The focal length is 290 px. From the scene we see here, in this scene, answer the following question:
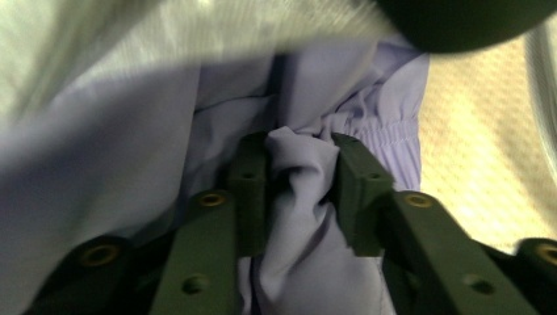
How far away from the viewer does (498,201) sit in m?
0.133

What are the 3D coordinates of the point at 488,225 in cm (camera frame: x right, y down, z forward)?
(9.5, 3.1, 12.8)

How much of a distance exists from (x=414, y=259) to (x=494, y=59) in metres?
0.167

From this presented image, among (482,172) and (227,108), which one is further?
(482,172)

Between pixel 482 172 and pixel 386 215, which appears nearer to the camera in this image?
pixel 386 215

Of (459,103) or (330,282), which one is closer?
(330,282)

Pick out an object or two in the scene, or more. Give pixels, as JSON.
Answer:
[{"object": "lilac garment", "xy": [309, 242]}]

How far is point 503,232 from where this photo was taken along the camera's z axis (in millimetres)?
127

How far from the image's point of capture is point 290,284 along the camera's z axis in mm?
92

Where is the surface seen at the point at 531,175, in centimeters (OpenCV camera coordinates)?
(12.3, 0.8, 13.7)

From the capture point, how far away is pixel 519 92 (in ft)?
0.515

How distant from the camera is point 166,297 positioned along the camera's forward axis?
47 millimetres

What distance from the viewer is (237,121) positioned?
0.333ft

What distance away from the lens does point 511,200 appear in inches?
5.23

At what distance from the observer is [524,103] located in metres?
0.154

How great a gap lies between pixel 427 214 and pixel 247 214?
46 mm

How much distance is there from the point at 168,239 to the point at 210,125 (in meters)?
0.045
